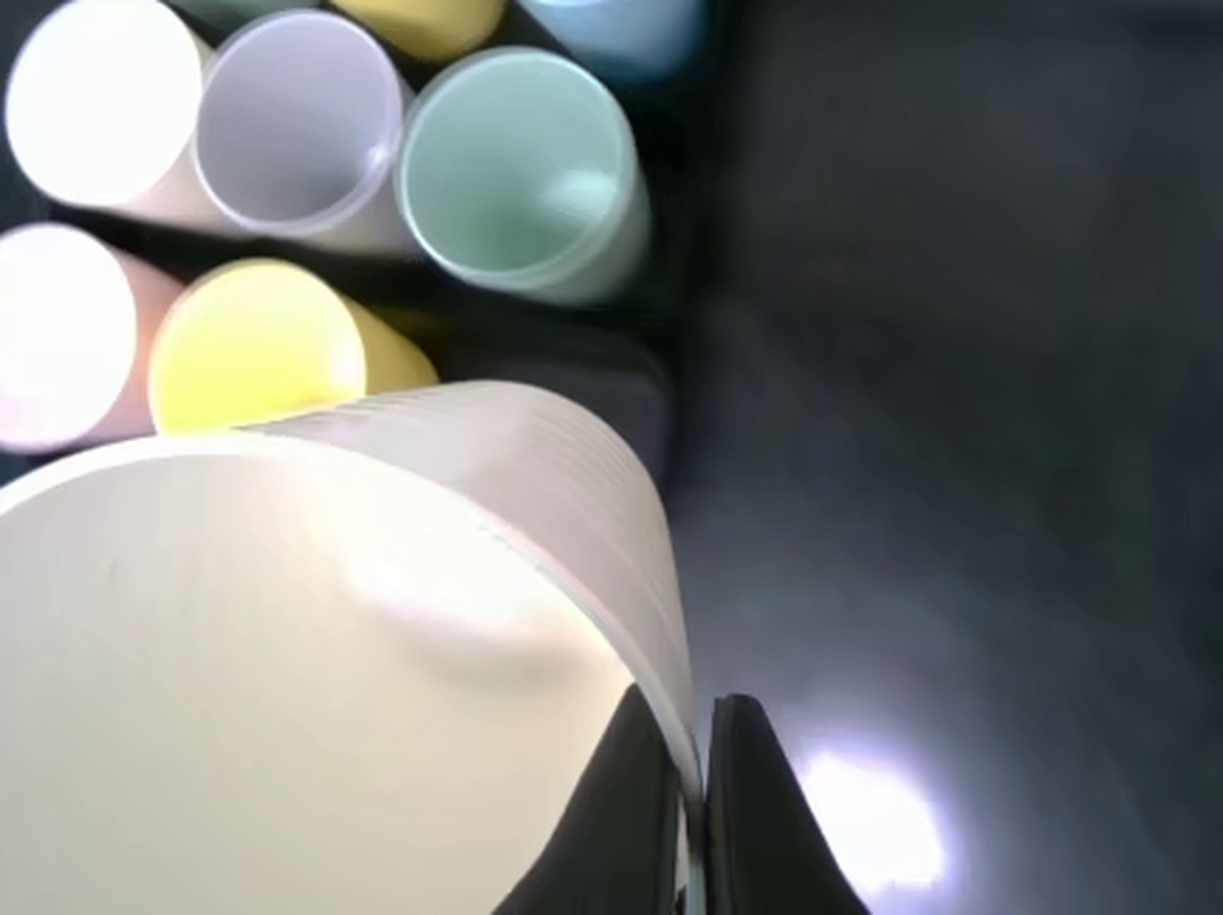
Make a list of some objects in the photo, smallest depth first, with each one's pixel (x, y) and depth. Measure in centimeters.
yellow cup: [255, 340]; 29.8 cm
green cup: [518, 170]; 32.6 cm

